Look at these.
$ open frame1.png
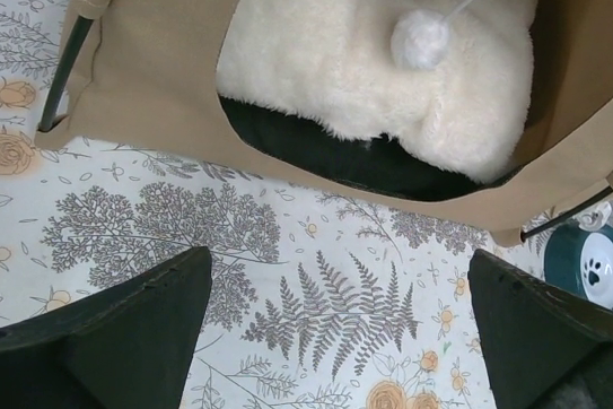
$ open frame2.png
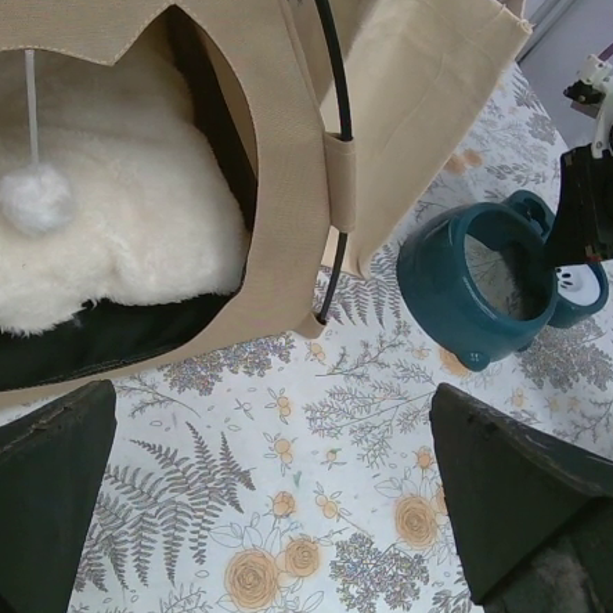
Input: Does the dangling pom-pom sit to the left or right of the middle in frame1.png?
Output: right
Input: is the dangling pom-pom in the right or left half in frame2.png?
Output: left
